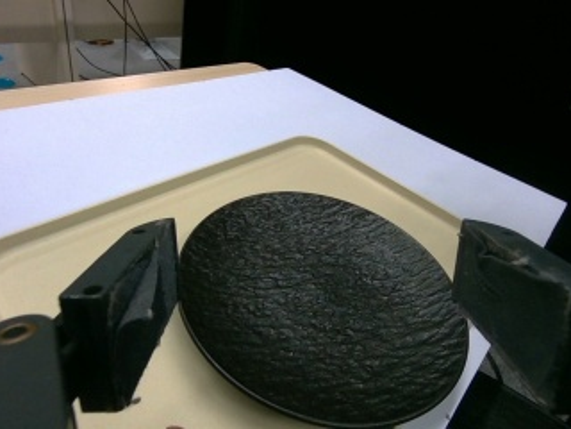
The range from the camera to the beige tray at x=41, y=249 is 28.1 cm.
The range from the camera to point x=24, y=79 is 193.4 cm.
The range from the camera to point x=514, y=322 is 7.6 cm.
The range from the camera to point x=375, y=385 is 23.2 cm.
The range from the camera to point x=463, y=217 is 43.8 cm.
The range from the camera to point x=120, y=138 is 42.4 cm.
